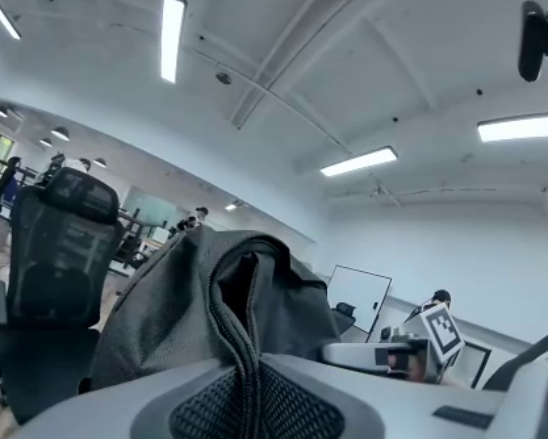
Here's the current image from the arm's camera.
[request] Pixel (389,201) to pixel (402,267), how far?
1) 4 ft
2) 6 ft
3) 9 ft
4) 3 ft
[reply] 1
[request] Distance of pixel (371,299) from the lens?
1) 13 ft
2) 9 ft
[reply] 2
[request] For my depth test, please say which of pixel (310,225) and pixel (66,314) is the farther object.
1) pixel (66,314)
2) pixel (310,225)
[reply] 2
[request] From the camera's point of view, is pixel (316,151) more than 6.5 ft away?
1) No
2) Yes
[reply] 2
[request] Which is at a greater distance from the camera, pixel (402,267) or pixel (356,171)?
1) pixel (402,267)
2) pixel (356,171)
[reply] 2
